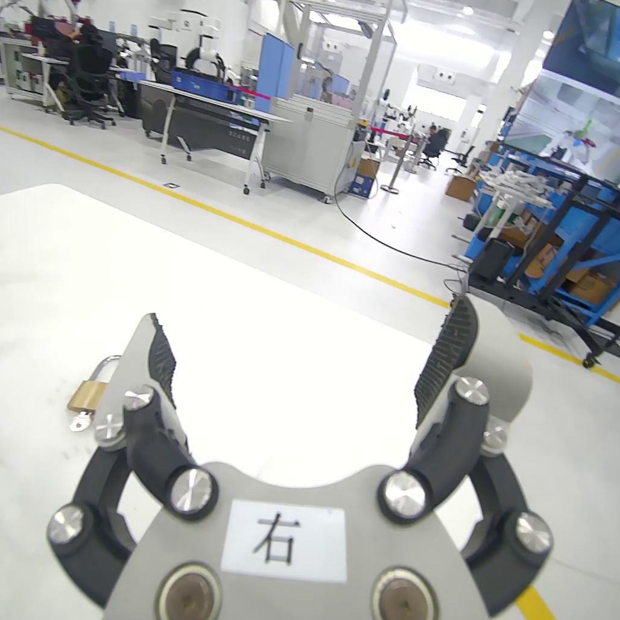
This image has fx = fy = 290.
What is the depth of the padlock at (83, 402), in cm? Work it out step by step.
Physical size ≈ 8.6 cm
Edges: (71, 429), (103, 359)
Size in pixels = √((103 − 71)² + (429 − 359)²) = 77 px
Distance = focal length × physical size / size in pixels = 290 × 8.6 / 77 = 32.4 cm
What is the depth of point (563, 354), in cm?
191.5
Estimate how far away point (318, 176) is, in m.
3.35
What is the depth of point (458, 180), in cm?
561.3
